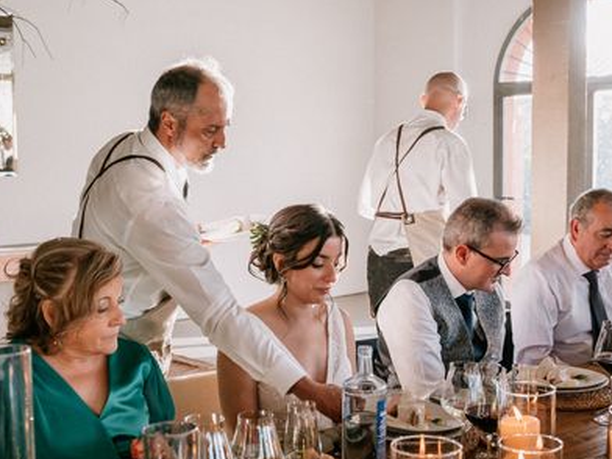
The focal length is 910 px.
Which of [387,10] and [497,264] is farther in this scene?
[387,10]

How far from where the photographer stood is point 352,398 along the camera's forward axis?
1.70m

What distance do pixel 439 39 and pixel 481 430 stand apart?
661 cm

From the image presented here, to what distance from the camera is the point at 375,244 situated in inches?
228

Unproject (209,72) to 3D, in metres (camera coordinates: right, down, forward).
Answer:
(-0.30, -0.49, 2.86)

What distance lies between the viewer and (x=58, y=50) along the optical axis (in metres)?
6.72

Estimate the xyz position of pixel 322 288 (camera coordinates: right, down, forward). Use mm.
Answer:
(49, 172, 2663)

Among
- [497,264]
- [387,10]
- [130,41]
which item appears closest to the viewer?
[497,264]

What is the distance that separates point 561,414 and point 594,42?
17.5ft

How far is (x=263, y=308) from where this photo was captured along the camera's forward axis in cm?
275

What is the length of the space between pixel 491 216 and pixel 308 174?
5.72m

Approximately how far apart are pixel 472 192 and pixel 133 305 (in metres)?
3.02

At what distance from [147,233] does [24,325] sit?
58cm

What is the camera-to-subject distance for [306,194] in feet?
27.9

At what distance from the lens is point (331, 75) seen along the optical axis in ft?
28.1

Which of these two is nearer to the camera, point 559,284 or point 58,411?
point 58,411

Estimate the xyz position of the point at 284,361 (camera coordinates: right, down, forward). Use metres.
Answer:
(-0.05, 0.34, 2.36)

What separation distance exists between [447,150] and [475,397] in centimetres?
363

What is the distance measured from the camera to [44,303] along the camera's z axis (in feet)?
6.84

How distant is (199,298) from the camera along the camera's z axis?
2562 mm

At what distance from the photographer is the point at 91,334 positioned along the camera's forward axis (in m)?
2.08

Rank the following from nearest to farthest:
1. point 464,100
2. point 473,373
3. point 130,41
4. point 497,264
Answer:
point 473,373 → point 497,264 → point 464,100 → point 130,41
